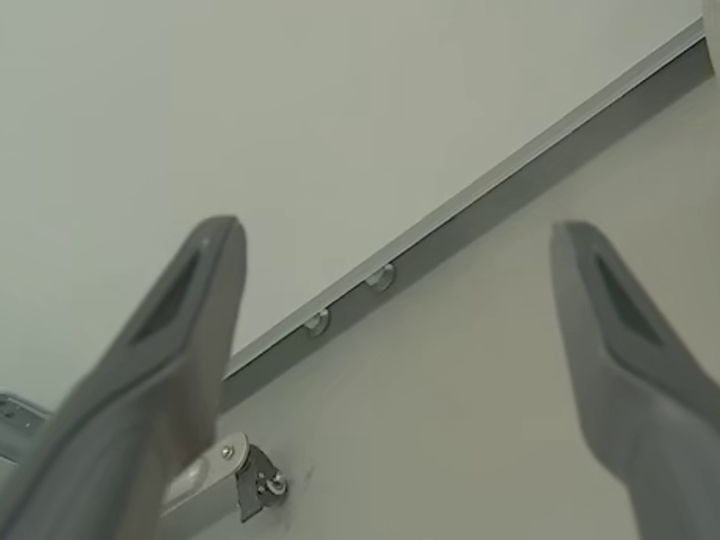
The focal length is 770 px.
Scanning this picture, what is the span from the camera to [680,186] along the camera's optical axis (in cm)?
68.8

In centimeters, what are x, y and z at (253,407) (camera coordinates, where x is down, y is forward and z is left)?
(16.6, 96.9, 12.9)

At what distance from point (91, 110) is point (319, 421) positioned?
16.19 inches

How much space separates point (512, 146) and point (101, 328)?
47.8 centimetres

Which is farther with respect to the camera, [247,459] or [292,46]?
[247,459]

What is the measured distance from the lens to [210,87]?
0.669m

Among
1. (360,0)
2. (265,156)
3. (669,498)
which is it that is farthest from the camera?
(265,156)

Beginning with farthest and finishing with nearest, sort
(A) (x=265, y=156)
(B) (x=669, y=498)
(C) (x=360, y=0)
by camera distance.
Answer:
(A) (x=265, y=156)
(C) (x=360, y=0)
(B) (x=669, y=498)

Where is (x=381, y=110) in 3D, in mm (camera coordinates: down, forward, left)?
(-147, 702, -21)

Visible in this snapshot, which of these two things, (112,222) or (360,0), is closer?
(360,0)

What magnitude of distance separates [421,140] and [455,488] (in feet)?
1.035

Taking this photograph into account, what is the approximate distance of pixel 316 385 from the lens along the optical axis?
907mm

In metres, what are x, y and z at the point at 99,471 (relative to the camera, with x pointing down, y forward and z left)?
(0.019, 0.075, 0.024)

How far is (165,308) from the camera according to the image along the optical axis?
0.310 ft

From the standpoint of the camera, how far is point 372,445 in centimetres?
79.3

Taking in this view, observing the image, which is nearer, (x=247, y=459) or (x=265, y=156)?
(x=265, y=156)

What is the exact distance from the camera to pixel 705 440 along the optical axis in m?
0.075

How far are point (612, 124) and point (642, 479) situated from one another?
30.15 inches

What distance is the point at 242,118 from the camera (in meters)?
0.693

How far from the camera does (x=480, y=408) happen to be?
0.721 m

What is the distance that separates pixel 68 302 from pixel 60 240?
0.276ft

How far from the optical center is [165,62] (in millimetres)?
648

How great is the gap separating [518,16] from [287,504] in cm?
54.2
